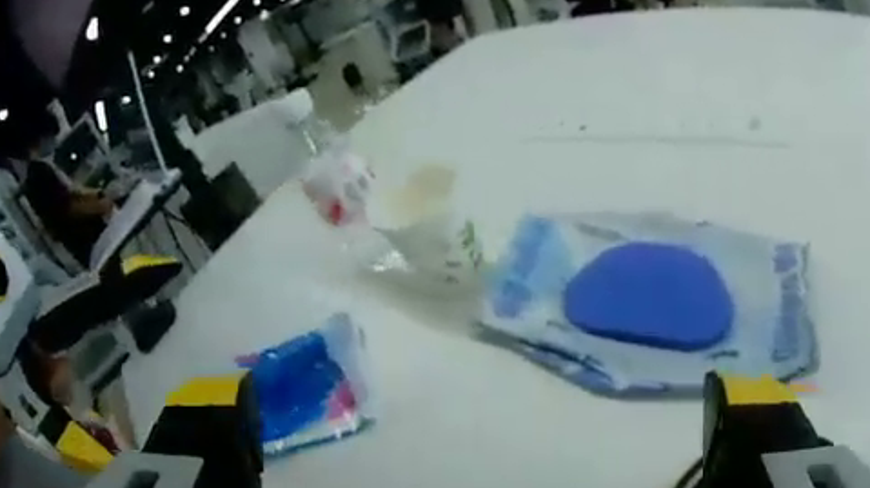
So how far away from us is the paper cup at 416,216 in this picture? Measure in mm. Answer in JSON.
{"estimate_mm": 266}
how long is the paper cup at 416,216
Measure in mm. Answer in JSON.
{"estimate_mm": 80}
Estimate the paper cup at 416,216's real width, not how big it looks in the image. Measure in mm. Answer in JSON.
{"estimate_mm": 55}
